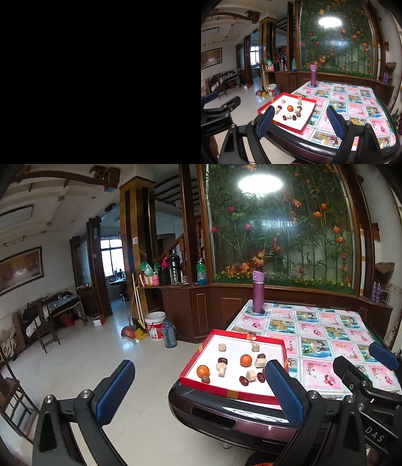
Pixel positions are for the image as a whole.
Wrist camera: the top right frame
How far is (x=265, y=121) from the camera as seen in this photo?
3.17 inches

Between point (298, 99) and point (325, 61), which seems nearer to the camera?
point (298, 99)

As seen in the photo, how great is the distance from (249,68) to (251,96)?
1.75m

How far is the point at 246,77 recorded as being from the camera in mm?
3100

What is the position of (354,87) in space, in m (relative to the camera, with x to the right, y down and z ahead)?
(0.564, 0.023, 0.676)

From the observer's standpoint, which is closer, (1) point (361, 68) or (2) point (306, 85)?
(2) point (306, 85)

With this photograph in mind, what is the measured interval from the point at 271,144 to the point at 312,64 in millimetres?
1656

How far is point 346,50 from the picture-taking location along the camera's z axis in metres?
1.24

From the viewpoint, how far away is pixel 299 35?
4.995ft

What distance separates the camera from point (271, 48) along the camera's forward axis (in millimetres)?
2095

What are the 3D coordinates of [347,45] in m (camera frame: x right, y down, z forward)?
(0.933, -0.774, 1.187)

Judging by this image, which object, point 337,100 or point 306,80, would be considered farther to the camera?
point 306,80

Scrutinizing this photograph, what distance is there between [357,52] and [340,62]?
1.487 ft

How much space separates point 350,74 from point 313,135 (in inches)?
58.15

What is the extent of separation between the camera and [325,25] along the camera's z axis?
4.008 ft

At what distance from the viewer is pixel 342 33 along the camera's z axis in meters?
1.13

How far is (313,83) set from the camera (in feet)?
2.59

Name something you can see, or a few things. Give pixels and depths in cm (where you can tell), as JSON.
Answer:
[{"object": "shallow red box lid", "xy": [308, 118]}, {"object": "purple flask", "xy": [313, 75], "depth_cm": 76.6}]
